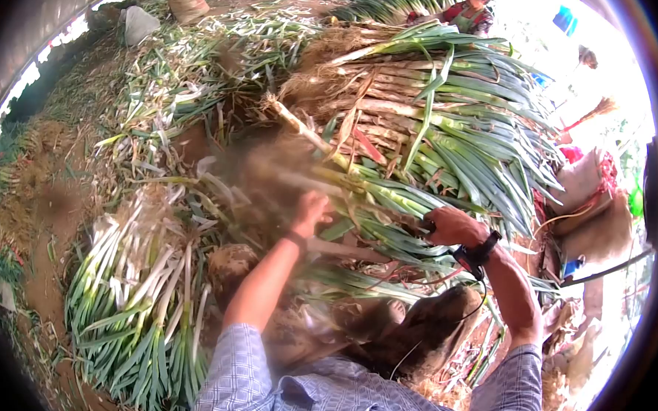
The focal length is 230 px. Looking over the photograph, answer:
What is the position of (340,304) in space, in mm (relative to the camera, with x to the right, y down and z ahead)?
(49, 377, 807)

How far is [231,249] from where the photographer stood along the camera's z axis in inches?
16.16

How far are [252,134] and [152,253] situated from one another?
2.330ft

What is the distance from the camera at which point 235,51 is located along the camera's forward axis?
3.523ft

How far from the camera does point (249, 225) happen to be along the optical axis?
856mm

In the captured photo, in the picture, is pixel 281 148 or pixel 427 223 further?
pixel 281 148

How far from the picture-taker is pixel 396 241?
0.582m

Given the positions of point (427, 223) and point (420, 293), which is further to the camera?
point (420, 293)

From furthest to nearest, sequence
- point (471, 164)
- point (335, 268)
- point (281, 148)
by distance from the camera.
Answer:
point (335, 268), point (281, 148), point (471, 164)

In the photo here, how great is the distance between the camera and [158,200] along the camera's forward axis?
0.764m

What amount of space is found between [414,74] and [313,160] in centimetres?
40.0

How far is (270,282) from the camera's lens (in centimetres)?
37.7

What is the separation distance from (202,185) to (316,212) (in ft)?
2.257

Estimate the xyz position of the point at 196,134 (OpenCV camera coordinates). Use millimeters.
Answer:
(-684, -362, 987)

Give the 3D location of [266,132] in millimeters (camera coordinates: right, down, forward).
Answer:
(-309, -365, 1059)

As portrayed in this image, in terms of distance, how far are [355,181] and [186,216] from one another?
0.742 meters

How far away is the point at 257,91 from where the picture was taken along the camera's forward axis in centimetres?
111.2

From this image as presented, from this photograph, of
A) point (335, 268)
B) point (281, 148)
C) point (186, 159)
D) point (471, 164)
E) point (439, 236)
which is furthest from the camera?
point (186, 159)

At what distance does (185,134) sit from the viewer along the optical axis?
988 mm

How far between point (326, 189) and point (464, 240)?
364mm

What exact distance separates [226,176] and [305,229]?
0.630m

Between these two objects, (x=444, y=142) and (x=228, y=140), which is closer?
(x=444, y=142)

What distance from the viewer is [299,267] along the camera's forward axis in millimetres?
786
